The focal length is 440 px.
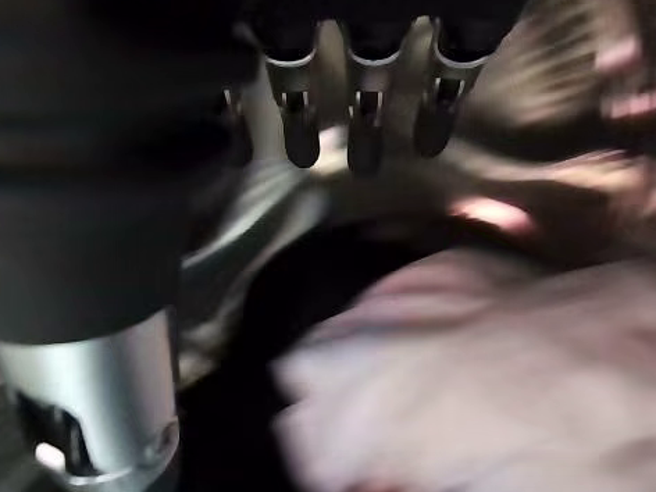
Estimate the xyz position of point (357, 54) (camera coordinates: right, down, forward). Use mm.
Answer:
(8, -53, 125)

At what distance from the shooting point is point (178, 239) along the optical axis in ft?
0.200

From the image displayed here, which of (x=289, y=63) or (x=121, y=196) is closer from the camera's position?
(x=121, y=196)

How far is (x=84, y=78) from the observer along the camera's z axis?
42mm

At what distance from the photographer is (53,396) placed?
64mm

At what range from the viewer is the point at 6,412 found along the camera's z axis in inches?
5.19

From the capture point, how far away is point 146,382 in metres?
0.069

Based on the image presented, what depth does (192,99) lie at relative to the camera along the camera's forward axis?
0.051m

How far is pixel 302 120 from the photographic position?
0.147 metres

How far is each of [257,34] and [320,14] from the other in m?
0.037

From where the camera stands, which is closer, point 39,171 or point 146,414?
point 39,171

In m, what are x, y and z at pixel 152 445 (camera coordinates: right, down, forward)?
(-0.031, 0.036, 0.076)

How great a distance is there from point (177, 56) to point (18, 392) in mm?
55

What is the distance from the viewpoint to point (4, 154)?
0.043 meters

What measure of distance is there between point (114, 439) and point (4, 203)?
0.045 m

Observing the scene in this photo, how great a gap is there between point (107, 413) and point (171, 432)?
15mm

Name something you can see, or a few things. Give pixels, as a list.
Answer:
- pale cloth (513, 389)

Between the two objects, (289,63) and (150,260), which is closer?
(150,260)
